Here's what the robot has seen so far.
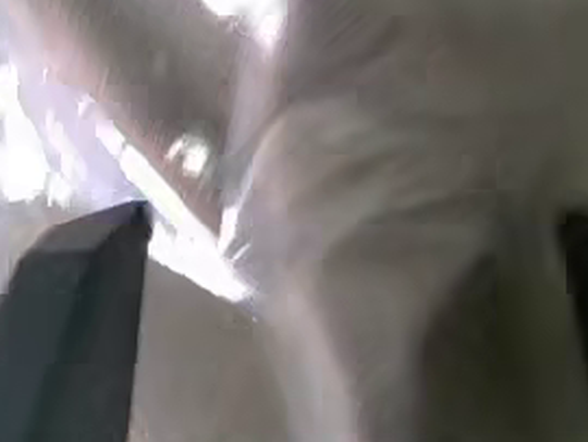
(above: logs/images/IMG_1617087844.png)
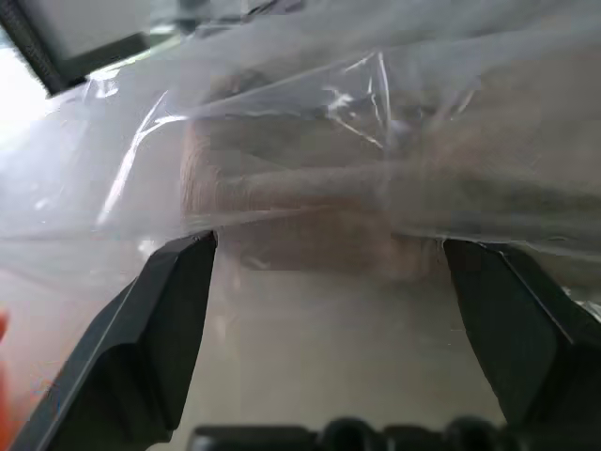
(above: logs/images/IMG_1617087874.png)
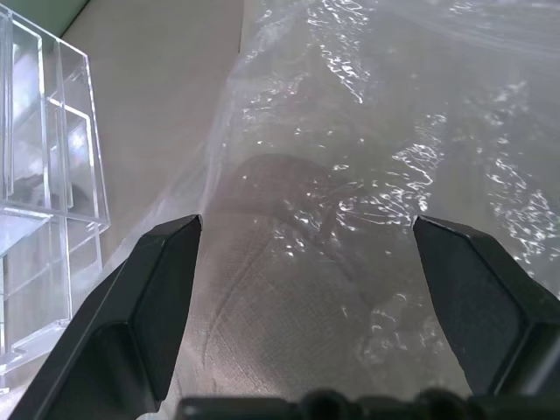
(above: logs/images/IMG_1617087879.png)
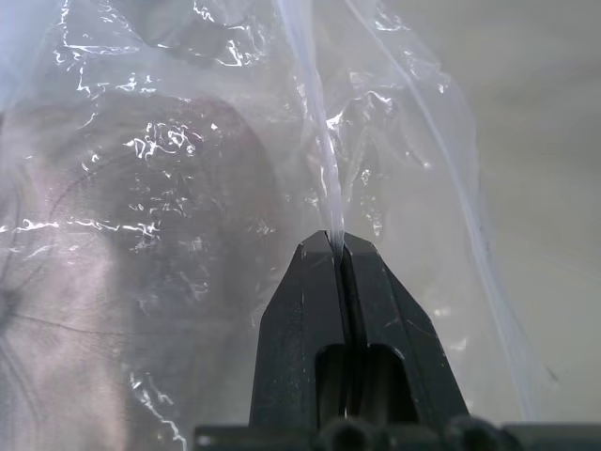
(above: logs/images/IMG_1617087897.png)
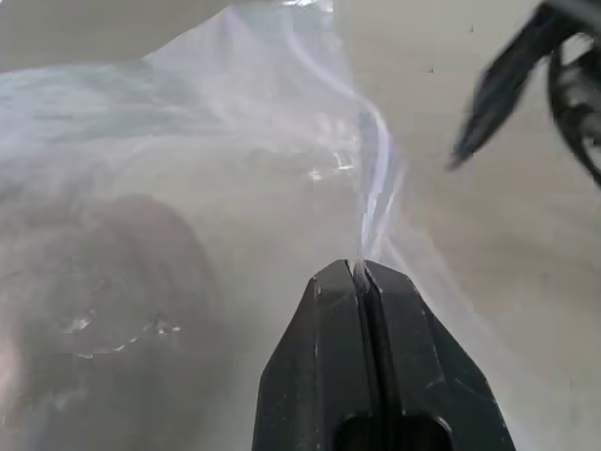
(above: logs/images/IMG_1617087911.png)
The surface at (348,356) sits 64 mm from the camera.
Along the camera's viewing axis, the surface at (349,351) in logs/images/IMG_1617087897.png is 64 mm out.
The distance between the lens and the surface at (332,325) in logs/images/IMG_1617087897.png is 65 mm.
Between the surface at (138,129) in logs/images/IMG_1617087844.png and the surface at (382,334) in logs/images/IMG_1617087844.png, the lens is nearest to the surface at (382,334) in logs/images/IMG_1617087844.png.
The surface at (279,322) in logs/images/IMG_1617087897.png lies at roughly 67 mm from the camera.
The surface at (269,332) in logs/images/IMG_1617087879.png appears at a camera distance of 101 mm.
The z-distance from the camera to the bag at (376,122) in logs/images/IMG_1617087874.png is 104 mm.
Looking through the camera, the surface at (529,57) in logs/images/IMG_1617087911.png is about 180 mm away.
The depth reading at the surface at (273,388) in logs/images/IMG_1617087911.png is 62 mm.
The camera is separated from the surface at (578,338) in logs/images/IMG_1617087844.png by 96 mm.
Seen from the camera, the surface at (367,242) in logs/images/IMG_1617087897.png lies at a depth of 88 mm.
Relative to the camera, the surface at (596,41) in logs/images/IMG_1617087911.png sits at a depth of 177 mm.
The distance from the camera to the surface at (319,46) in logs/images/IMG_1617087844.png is 110 mm.
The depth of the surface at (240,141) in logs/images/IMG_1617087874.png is 111 mm.
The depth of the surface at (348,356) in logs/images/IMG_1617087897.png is 64 mm.
